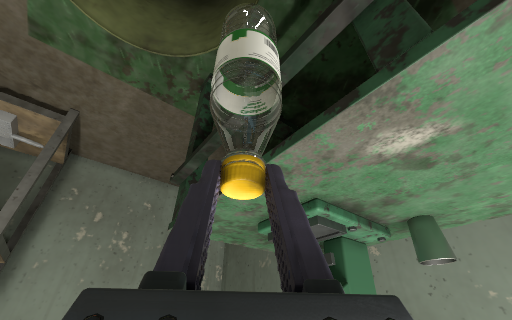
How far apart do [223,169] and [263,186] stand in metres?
0.029

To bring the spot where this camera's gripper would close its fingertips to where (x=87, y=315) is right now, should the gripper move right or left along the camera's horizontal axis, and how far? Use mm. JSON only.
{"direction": "left", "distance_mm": 26}

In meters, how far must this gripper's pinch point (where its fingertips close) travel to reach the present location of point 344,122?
0.187

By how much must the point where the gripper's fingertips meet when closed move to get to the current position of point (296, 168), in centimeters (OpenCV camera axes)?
(7.8, 0.5, 21.8)

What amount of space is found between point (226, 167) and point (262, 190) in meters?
0.028

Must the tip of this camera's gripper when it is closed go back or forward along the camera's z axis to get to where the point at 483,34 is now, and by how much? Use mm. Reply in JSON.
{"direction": "forward", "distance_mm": 36}

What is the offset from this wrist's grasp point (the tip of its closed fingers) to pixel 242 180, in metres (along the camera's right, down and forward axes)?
(0.001, 0.004, -0.026)

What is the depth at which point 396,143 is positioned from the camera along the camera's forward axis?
328 mm

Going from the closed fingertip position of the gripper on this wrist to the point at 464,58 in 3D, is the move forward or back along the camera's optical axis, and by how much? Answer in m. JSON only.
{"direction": "forward", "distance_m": 0.055}

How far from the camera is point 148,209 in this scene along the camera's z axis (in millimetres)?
1623

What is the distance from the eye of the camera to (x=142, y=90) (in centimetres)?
107.0

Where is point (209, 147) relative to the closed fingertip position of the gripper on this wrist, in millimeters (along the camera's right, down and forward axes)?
(-108, -41, 408)

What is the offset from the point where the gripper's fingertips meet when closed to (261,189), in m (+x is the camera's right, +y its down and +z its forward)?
(0.013, 0.010, -0.017)

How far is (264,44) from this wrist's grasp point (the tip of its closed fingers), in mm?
121

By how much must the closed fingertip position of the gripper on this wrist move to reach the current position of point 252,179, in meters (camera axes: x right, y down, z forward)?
(0.007, 0.003, -0.025)

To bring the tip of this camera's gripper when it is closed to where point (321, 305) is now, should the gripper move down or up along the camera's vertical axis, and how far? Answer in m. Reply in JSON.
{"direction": "down", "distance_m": 0.027}

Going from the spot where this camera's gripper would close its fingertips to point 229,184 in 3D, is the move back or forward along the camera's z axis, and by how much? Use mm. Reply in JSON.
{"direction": "back", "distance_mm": 22}

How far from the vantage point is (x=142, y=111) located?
46.38 inches

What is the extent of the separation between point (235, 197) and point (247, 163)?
1.17 inches

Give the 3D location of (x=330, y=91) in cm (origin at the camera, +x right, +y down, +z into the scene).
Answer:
(34.9, -32.1, 106.8)
